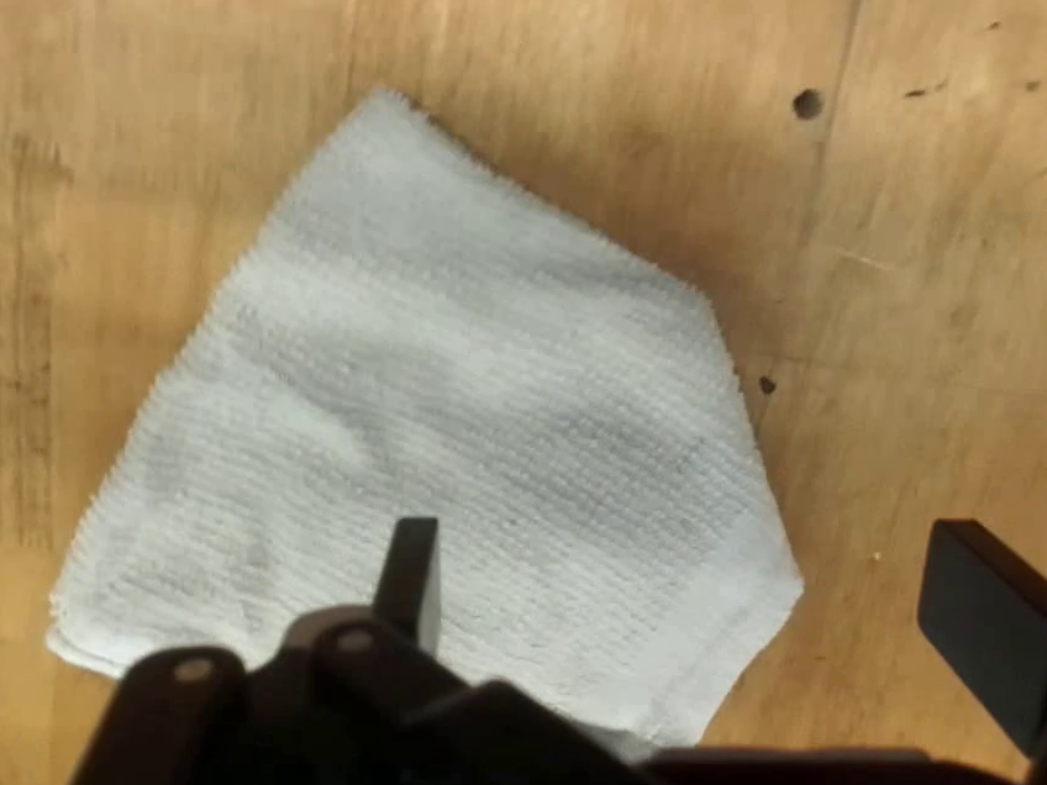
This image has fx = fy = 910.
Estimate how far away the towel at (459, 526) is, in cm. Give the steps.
Physical span ≈ 21.8 cm
Endpoints: (184, 346), (723, 700)
Span in pixels = √((723 - 184)² + (700 - 346)²) = 645 px
Distance from the camera = focal length · physical span / span in pixels = 910 · 21.8 / 645 = 30.8 cm
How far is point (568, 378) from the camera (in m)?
0.287
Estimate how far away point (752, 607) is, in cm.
31.0
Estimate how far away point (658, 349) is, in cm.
28.4
